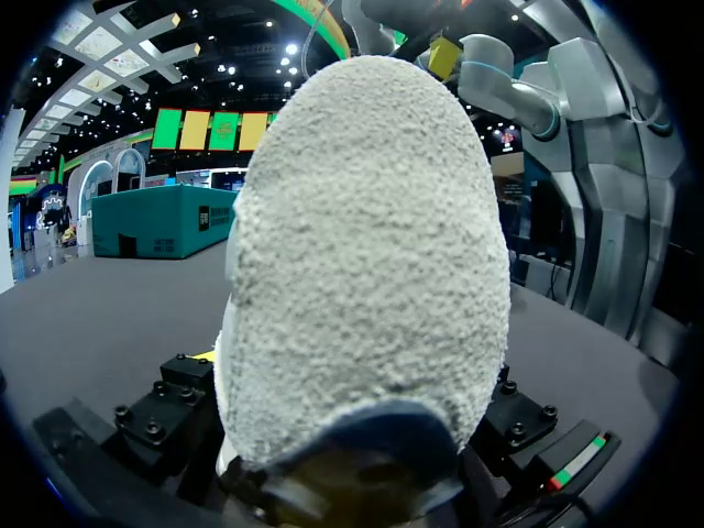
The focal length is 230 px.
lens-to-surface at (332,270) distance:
5 cm
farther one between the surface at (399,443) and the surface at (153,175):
the surface at (153,175)
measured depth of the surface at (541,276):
83 cm
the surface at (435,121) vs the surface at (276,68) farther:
the surface at (276,68)
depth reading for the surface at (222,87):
381 cm
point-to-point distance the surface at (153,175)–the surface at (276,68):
377 cm
